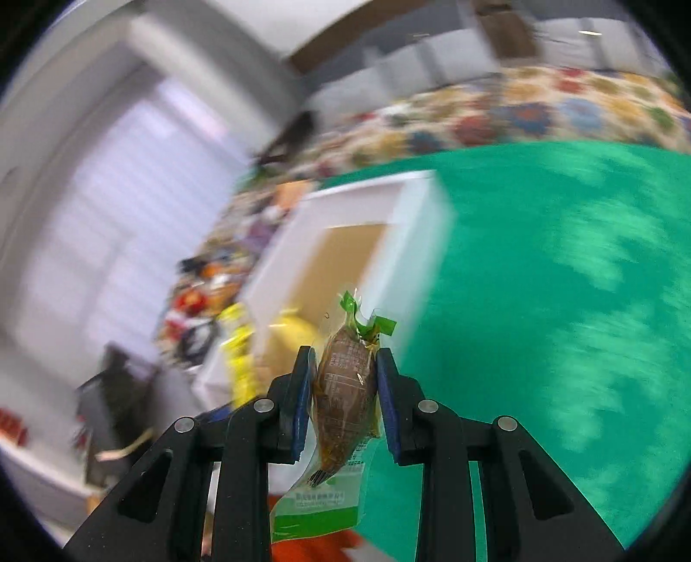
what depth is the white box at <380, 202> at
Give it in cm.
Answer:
46.8 centimetres.
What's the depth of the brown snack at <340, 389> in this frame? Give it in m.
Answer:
0.105 metres.
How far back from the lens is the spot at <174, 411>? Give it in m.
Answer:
1.952 metres.
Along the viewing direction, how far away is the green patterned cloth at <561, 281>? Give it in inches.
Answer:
9.9 inches.
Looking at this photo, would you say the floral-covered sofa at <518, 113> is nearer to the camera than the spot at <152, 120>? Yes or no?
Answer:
Yes.
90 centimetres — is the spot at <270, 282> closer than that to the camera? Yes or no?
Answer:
Yes.
